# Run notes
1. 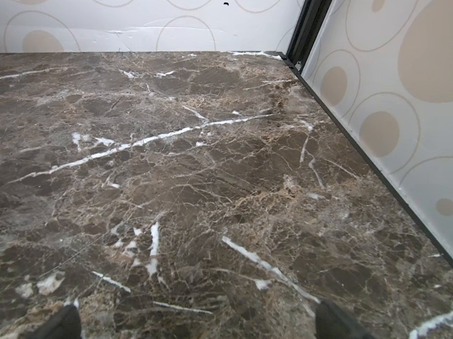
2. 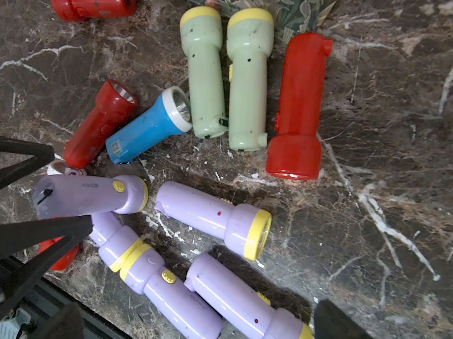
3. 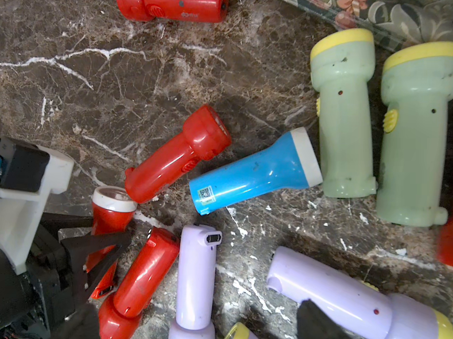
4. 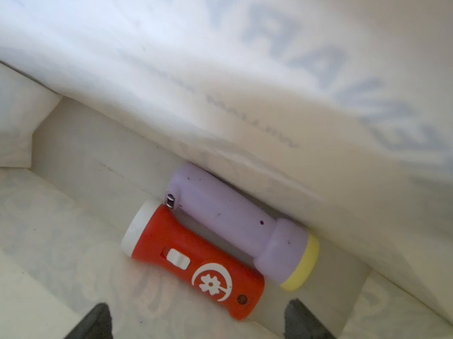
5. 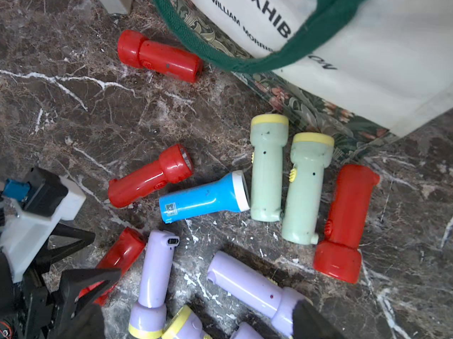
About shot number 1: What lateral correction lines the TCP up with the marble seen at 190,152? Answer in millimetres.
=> Around 10 mm to the left.
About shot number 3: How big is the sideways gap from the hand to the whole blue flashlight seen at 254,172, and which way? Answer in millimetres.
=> 48 mm to the right or so.
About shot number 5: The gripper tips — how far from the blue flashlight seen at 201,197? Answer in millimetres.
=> Looks like 208 mm.
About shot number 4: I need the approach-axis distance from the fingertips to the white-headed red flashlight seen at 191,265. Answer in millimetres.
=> 75 mm in the pointing direction.
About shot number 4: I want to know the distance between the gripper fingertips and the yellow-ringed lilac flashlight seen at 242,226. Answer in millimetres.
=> Approximately 91 mm.
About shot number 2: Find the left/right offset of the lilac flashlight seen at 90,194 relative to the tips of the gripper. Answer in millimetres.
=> For the lilac flashlight seen at 90,194: 106 mm to the left.
